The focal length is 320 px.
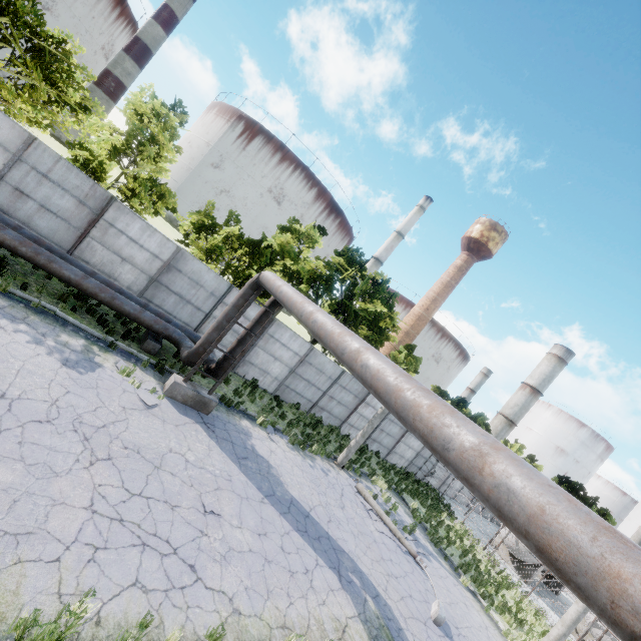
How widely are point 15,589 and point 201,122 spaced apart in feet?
311

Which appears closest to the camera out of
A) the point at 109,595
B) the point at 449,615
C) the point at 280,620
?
the point at 109,595

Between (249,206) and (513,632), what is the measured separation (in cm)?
7590

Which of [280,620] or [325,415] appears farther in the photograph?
[325,415]

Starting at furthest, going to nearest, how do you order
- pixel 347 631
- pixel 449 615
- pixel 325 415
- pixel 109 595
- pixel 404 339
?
pixel 404 339 > pixel 325 415 > pixel 449 615 > pixel 347 631 > pixel 109 595

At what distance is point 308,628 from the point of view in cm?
679

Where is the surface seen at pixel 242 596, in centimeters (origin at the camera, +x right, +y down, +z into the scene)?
(-153, 545, 633)

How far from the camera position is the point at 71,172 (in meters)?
11.9

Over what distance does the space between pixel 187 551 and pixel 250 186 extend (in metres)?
76.5

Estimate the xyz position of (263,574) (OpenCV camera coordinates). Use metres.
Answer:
(-1.26, 5.67, 7.16)

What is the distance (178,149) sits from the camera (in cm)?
1568

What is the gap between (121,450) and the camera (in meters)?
7.32

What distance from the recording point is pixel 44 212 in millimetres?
12008

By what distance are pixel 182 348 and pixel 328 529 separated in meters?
8.13

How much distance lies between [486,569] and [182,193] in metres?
81.6

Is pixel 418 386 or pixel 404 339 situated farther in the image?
pixel 404 339

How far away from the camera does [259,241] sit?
1756 centimetres

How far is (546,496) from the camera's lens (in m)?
2.65

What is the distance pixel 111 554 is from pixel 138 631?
1.38 m

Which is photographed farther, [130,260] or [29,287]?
[130,260]

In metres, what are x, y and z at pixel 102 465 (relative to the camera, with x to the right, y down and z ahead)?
(-4.50, 2.99, 6.62)

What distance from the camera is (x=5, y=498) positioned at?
16.1 ft

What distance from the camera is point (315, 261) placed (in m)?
17.3
